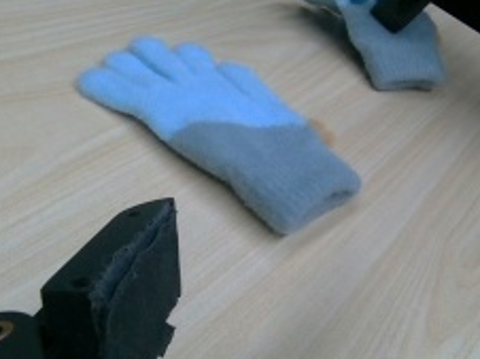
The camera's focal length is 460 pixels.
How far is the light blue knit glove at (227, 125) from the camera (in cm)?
22.8
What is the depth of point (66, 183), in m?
0.174
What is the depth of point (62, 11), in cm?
24.5
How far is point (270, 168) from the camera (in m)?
0.191
